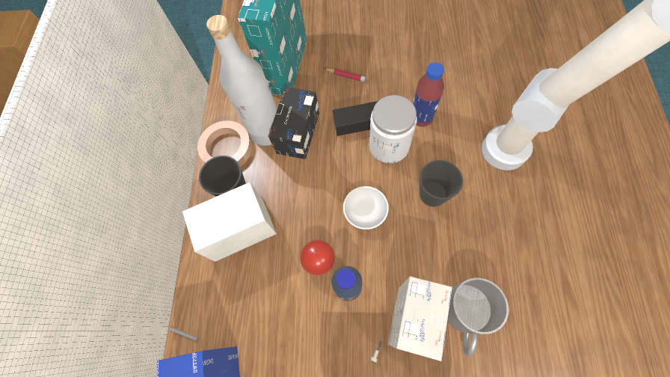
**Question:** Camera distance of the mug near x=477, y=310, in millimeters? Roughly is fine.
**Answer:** 632 millimeters

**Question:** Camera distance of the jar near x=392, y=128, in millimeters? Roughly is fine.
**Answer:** 635 millimeters

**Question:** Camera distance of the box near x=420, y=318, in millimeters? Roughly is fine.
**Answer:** 489 millimeters

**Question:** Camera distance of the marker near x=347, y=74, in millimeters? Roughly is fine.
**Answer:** 826 millimeters

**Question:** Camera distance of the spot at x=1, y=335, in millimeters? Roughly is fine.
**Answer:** 649 millimeters

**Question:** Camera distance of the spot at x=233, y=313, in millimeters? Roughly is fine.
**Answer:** 660 millimeters

